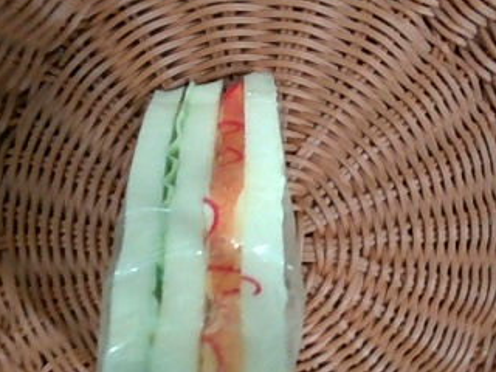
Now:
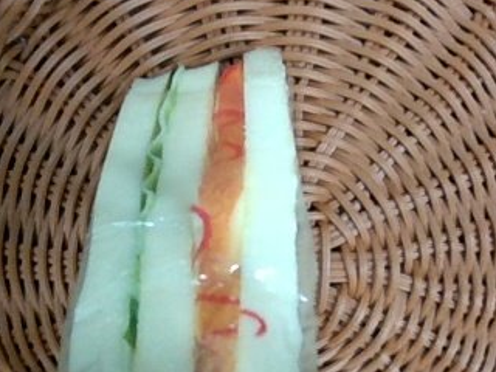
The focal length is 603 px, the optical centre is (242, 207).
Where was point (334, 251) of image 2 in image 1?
[306, 236]
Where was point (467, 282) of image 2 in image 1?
[413, 267]
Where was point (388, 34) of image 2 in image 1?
[360, 62]
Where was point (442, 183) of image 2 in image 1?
[397, 186]
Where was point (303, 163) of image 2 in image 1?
[286, 164]
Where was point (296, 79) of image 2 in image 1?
[284, 96]
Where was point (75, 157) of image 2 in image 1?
[99, 149]
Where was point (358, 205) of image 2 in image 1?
[328, 200]
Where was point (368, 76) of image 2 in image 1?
[341, 96]
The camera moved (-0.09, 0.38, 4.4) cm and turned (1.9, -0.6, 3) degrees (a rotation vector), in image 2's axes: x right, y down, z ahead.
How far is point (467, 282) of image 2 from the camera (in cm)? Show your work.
Match in image 1: (413, 267)
Lens distortion: small
With the camera's turn undone = (413, 267) rotated by (-1.9, 0.6, -3) degrees = (424, 278)
Shift in x = 424 − 467 = -43 px
Pixels from centre = 424 − 242 = 182 px
Depth = (focal length × move right − pixels from centre × move ahead) ÷ shift = (603 × (-0.09) − 182 × 4.4) ÷ (-43) = (-54.27 − 800.8) ÷ (-43) = -855.07 ÷ (-43) = 19.9 cm
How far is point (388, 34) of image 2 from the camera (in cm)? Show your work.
Match in image 1: (360, 62)
Lens distortion: small
With the camera's turn undone = (360, 62) rotated by (-1.9, 0.6, -3) degrees = (358, 77)
Shift in y = 77 − 34 = 43 px
Pixels from centre = 77 − 207 = -130 px
Depth = (focal length × move down − pixels from centre × move ahead) ÷ shift = (603 × 0.38 − (-130) × 4.4) ÷ 43 = (229.14 − (-572)) ÷ 43 = 801.14 ÷ 43 = 18.6 cm
